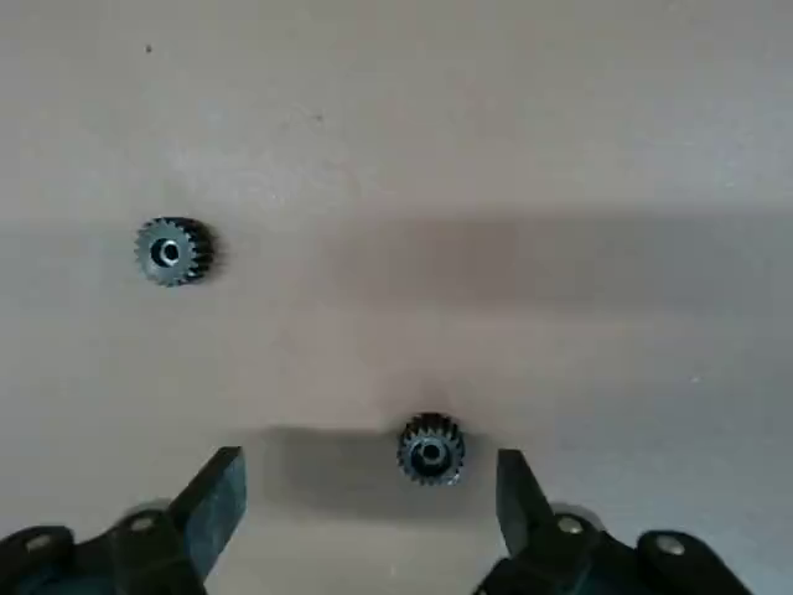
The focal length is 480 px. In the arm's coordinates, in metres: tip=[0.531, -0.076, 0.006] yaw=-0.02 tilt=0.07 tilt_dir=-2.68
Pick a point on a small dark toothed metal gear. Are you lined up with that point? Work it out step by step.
Small dark toothed metal gear: pixel (430, 453)
Where the gripper would land: (376, 448)
Offset right in the image ≈ 0.018 m
Offset up in the image ≈ 0.002 m
Image right, in the arm's axes = (cos(yaw), sin(yaw)) = (cos(-0.02), sin(-0.02)) = (1.000, -0.020)
Image up, in the arm's axes = (-sin(yaw), cos(yaw)) = (0.020, 1.000)
Move = offset right × image right + offset up × image up = 0.018 × (1.000, -0.020) + 0.002 × (0.020, 1.000) = (0.018, 0.002) m
New position = tip + move = (0.531, -0.076) + (0.018, 0.002) = (0.549, -0.074) m
Distance to move = √(0.018² + 0.002²) = 0.018 m
Lined up (within 0.02 m)? 0.018 < 0.02, so yes
